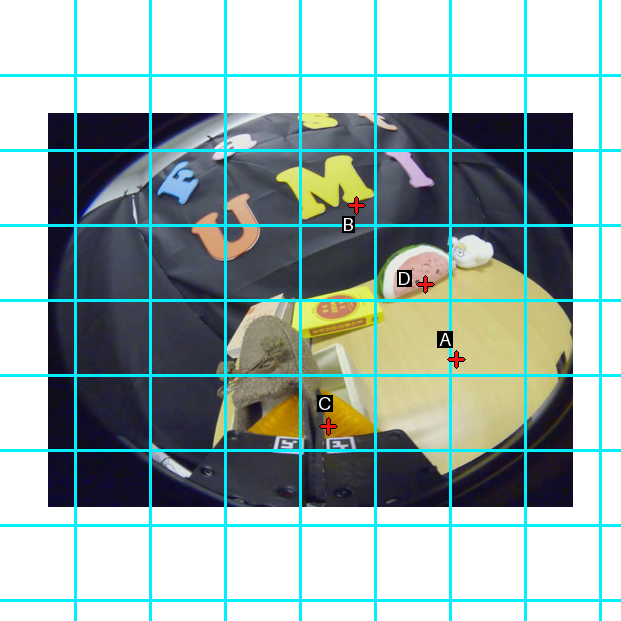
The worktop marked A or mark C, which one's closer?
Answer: I'd say mark C.
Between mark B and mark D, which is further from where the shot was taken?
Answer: Mark B sits farther back.
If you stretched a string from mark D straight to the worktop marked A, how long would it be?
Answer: It comes to 31.7 centimeters.
